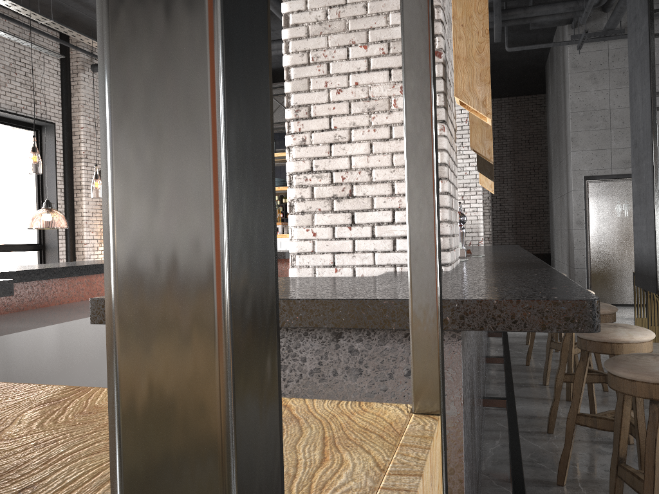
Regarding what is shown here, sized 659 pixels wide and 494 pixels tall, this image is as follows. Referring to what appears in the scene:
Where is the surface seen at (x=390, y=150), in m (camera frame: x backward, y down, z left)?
(-2.79, -0.41, -0.30)

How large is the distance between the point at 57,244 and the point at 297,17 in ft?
27.4

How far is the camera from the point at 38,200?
9.86m

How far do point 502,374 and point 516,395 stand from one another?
2.18 ft

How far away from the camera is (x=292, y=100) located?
2.93 m

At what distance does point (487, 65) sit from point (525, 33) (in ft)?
32.4

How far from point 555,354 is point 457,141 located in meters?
4.72

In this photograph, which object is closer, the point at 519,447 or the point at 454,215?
the point at 519,447

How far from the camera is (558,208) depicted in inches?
442

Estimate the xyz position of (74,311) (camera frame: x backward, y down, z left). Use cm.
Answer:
(-430, 57, 192)

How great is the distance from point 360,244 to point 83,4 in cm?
817

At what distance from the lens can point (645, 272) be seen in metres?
5.63

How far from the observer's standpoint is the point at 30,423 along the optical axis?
28.3 inches

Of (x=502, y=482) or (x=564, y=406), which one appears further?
(x=564, y=406)

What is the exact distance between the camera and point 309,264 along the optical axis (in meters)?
2.91

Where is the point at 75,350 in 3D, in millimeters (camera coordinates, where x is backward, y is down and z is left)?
(-3783, 766, 1683)

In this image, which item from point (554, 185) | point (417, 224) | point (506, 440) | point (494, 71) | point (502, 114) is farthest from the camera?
point (502, 114)

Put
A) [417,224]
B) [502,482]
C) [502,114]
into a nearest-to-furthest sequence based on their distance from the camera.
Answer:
[417,224]
[502,482]
[502,114]

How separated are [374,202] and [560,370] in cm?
170

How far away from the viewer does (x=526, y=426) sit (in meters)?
3.67

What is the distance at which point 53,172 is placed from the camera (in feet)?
32.3

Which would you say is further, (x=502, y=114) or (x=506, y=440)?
(x=502, y=114)

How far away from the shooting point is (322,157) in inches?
114
